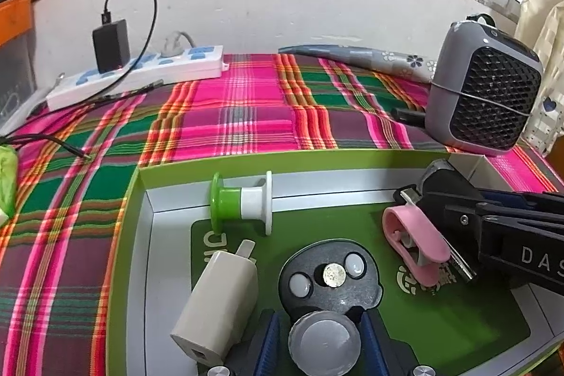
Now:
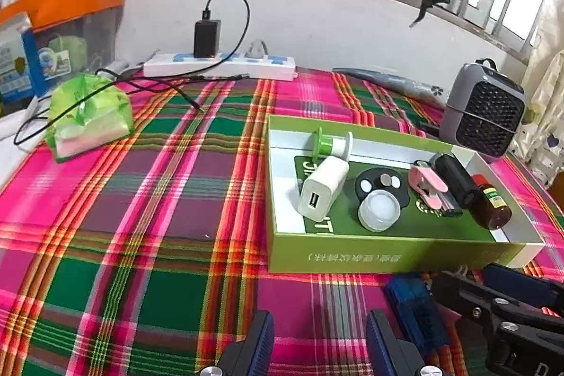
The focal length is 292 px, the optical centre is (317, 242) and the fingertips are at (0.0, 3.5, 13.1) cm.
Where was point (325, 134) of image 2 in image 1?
[229, 184]
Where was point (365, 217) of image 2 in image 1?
[300, 362]
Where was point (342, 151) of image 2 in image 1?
[259, 208]
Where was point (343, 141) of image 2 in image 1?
[259, 190]
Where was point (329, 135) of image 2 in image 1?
[236, 183]
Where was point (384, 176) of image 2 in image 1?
[332, 268]
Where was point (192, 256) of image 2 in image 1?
out of view
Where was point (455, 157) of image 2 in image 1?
[455, 169]
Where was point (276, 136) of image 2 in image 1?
[158, 197]
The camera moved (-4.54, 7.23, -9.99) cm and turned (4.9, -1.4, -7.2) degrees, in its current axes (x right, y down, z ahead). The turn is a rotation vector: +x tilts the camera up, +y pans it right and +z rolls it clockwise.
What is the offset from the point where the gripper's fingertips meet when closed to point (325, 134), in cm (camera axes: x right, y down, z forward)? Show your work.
In image 1: (229, 184)
Lens distortion: small
Without the rotation = (229, 184) rotated by (-4.9, 1.4, 7.2) degrees = (244, 200)
Shift in x = 244 − 325 = -81 px
Pixels from centre = 244 − 317 = -73 px
Depth = (focal length × move right − pixels from centre × move ahead) / shift = (292 × (-4.54) − (-73) × (-9.99)) / (-81) = (-1325.68 − 729.27) / (-81) = -2054.95 / (-81) = 25.4 cm
Right of the camera ≈ 0.8 cm
Down from the camera ≈ -9.9 cm
From the fingertips = (right, down, depth) − fingertips = (0.8, -9.9, 25.4) − (0.0, 3.5, 13.1) = (0.8, -13.4, 12.3) cm
Between the fingers? no
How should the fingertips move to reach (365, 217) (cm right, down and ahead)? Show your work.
In image 1: (300, 362)
Lens distortion: small
Without the rotation = (300, 362) rotated by (-4.9, 1.4, 7.2) degrees = (290, 389)
Shift in y = 389 − 217 = 172 px
Pixels from centre = 389 − 242 = 147 px
Depth = (focal length × move down − pixels from centre × move ahead) / shift = (292 × 7.23 − 147 × (-9.99)) / 172 = (2111.16 − (-1468.53)) / 172 = 3579.69 / 172 = 20.8 cm
Right of the camera = (x − centre x) × depth / focal length = (365 − 317) × 20.8 / 292 = 3.4 cm
Down from the camera = (y − centre y) × depth / focal length = (217 − 242) × 20.8 / 292 = -1.8 cm
From the fingertips = (right, down, depth) − fingertips = (3.4, -1.8, 20.8) − (0.0, 3.5, 13.1) = (3.4, -5.3, 7.7) cm
Between the fingers? no
